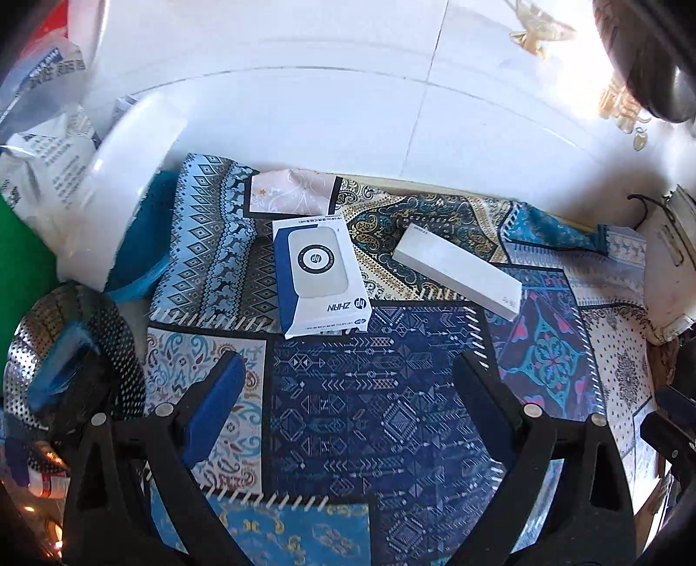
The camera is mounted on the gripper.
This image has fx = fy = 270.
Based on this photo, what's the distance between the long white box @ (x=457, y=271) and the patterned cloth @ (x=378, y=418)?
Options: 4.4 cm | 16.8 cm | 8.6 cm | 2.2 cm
16.8 cm

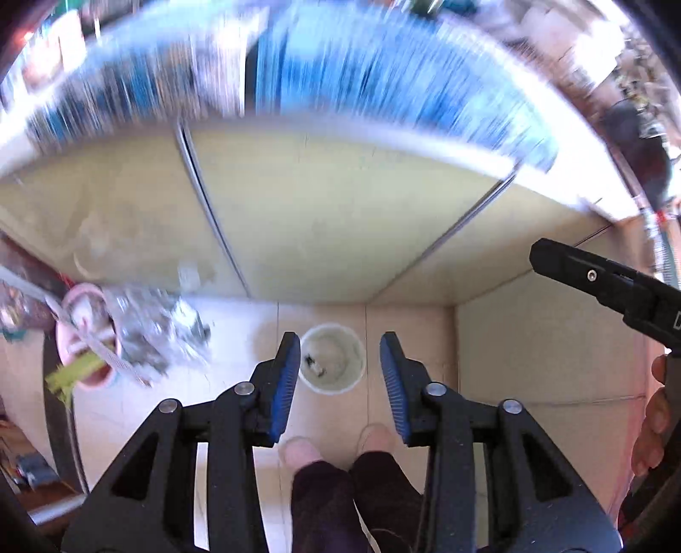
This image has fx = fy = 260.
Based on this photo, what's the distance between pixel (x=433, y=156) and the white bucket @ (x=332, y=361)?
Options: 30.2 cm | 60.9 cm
60.9 cm

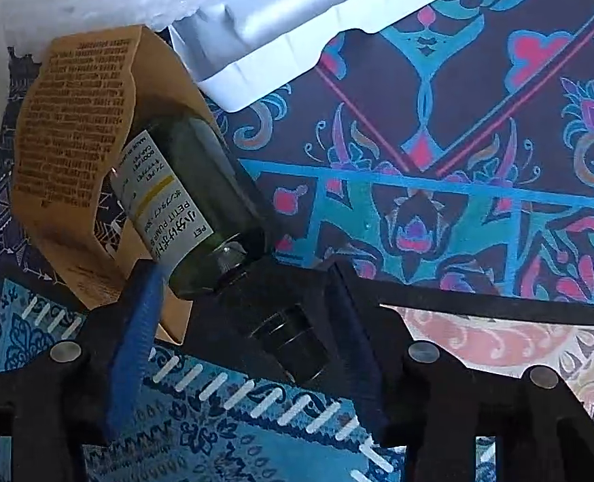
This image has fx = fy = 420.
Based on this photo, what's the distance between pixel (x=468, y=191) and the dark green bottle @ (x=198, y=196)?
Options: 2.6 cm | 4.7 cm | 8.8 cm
8.8 cm

